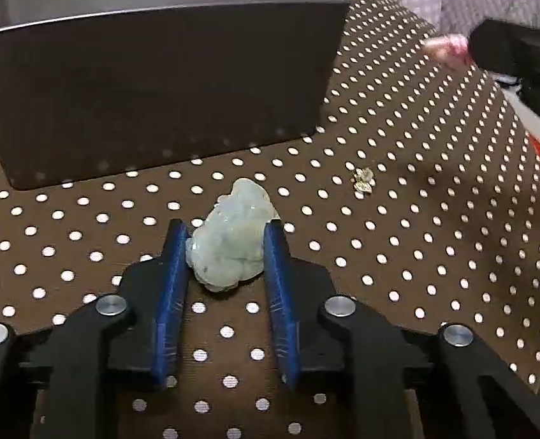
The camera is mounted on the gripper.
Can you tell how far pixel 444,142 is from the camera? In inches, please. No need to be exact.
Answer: 8 inches or so.
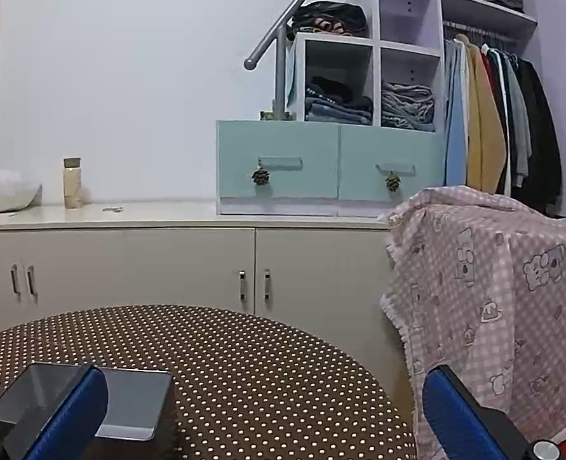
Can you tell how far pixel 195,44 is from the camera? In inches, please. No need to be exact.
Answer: 55 inches or so.
